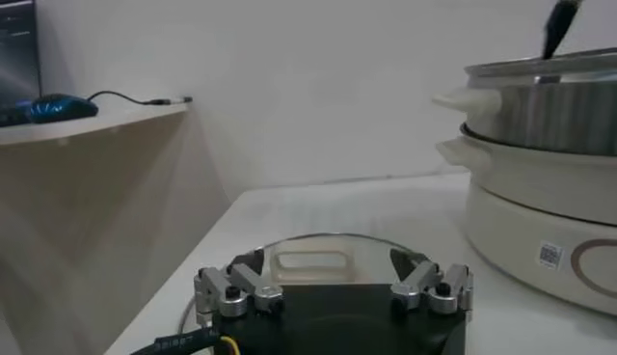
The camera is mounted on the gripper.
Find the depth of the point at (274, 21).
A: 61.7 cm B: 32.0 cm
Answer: A
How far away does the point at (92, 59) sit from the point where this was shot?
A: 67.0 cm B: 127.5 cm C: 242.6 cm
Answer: A
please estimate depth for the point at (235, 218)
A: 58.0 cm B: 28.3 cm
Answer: A
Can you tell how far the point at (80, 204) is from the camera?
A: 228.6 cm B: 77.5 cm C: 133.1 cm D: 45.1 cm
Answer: B
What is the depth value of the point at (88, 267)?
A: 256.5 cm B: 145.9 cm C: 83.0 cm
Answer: C
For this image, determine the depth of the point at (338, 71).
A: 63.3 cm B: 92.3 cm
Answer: A
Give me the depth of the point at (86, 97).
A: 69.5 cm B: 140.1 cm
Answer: A
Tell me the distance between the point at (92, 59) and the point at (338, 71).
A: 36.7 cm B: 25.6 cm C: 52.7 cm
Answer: C
